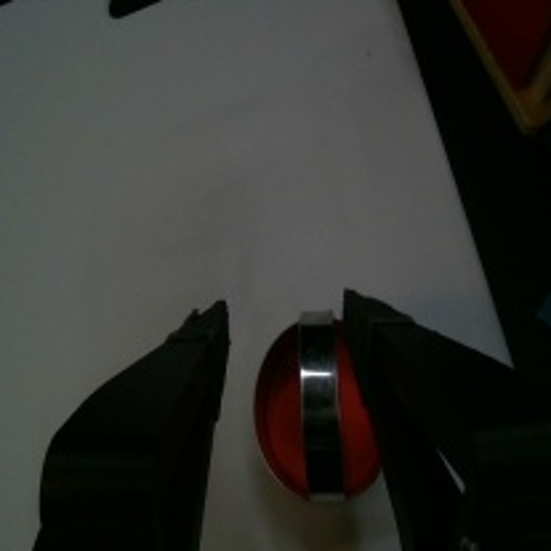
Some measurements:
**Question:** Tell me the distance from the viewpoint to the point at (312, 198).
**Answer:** Its depth is about 21.3 centimetres.

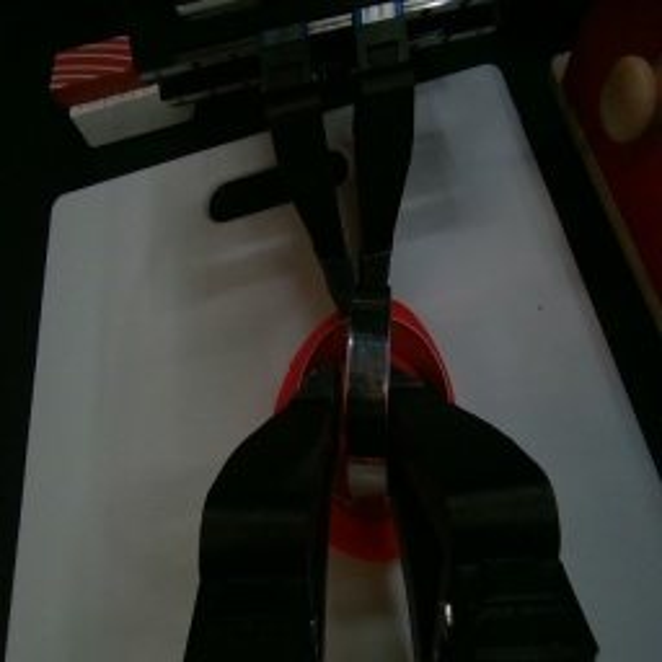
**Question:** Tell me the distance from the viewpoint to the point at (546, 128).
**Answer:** Its depth is about 21.0 centimetres.

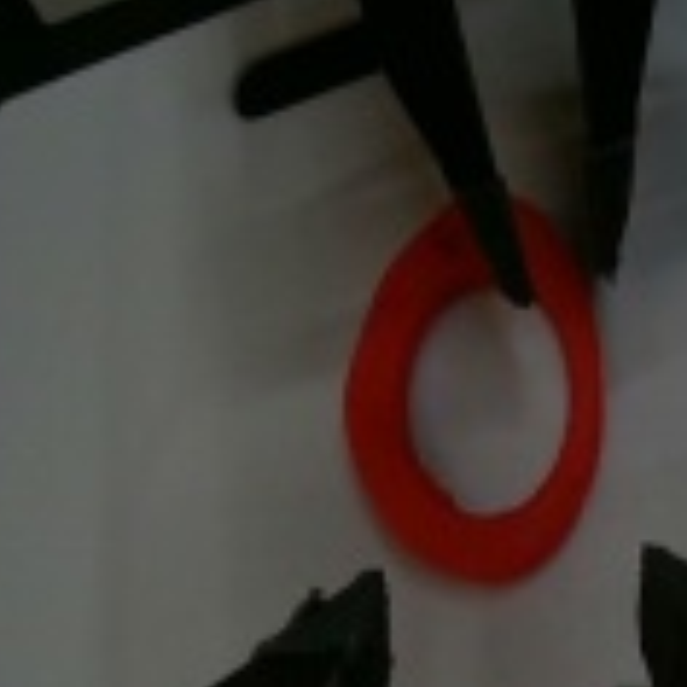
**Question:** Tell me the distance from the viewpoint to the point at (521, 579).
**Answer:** Its depth is about 22.8 centimetres.

